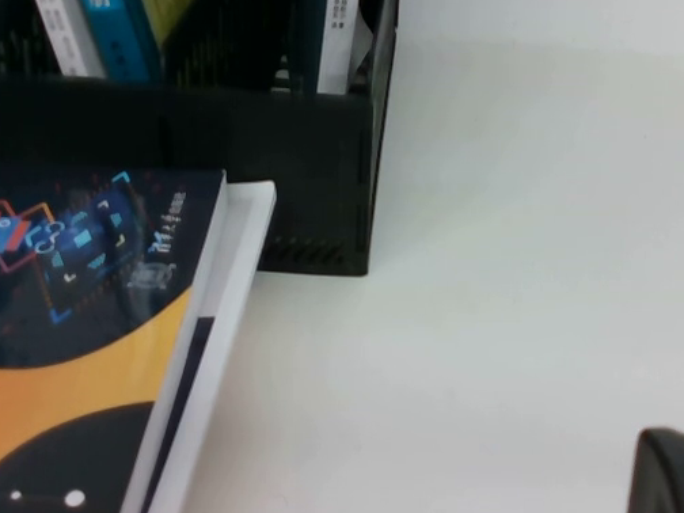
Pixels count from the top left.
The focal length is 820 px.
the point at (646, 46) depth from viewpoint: 22.3 in
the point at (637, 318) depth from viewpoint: 14.4 in
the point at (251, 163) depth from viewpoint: 13.6 in
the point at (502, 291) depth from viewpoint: 14.9 in
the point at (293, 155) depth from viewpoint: 13.3 in
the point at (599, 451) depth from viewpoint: 12.3 in
